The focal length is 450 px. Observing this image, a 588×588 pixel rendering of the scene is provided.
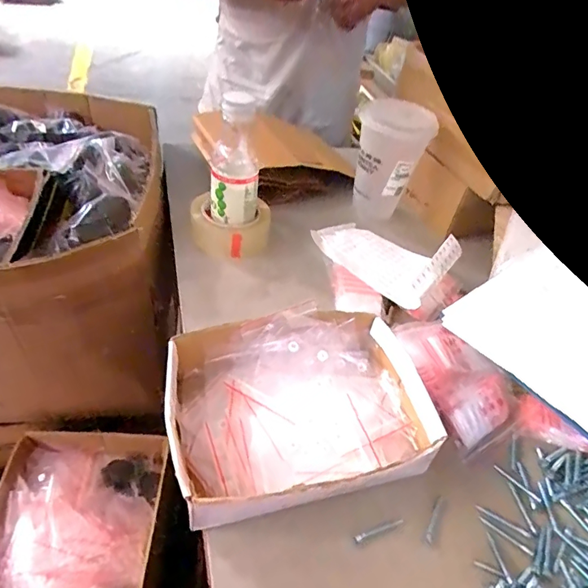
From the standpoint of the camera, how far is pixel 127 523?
69.7 centimetres

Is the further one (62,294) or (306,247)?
(306,247)

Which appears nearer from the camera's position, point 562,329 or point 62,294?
point 562,329

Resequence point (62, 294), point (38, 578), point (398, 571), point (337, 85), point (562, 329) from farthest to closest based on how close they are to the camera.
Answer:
point (337, 85)
point (38, 578)
point (62, 294)
point (562, 329)
point (398, 571)

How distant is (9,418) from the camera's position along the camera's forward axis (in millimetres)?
760

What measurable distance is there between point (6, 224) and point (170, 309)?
9.87 inches

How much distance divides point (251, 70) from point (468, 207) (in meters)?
0.64

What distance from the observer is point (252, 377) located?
18.33 inches

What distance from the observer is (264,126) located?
1013 millimetres

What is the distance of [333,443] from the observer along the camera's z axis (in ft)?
1.37

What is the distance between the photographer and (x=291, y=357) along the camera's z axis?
478 mm

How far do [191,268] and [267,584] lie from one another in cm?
39.4

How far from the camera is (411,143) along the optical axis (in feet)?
2.19

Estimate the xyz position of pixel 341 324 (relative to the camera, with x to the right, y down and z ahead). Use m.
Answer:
(0.052, 0.034, 0.498)

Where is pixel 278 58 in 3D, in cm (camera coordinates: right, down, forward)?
(-3.5, -52.3, 100.7)

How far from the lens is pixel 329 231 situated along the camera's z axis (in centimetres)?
68.1

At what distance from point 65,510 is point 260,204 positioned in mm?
551

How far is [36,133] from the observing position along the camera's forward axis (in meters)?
0.74

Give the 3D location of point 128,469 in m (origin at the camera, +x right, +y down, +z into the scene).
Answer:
(-0.275, 0.292, 0.756)

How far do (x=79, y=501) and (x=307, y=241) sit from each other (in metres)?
0.56

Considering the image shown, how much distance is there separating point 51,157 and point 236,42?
0.58m

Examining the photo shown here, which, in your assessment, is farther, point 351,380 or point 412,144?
point 412,144

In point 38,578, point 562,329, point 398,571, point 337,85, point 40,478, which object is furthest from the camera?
point 337,85
